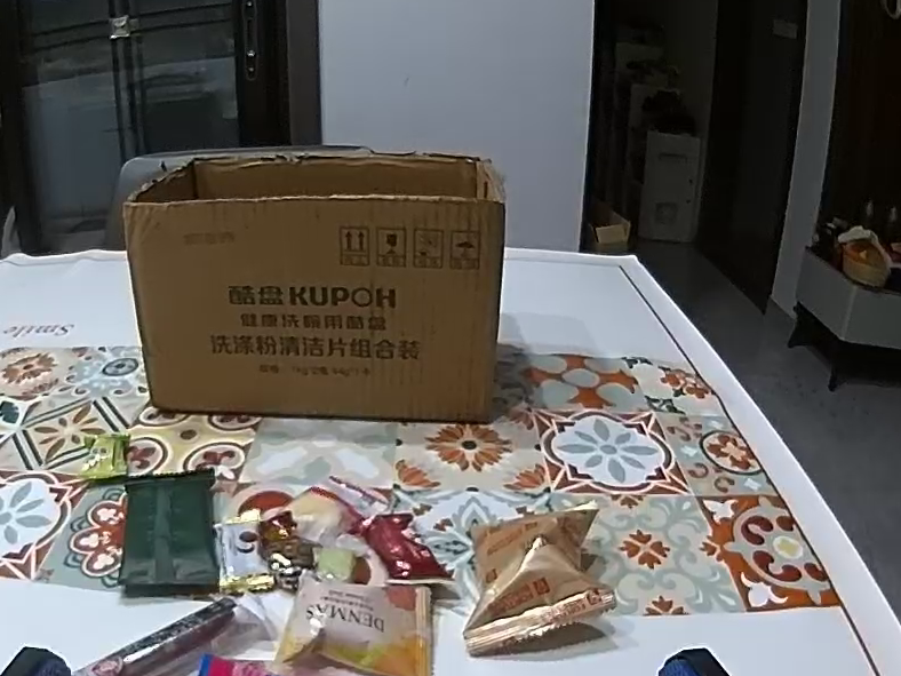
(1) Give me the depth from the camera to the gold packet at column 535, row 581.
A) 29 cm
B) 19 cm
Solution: A
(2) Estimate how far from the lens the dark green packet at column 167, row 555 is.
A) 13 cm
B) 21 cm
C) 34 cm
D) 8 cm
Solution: C
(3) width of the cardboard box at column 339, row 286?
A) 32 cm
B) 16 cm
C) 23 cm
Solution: C
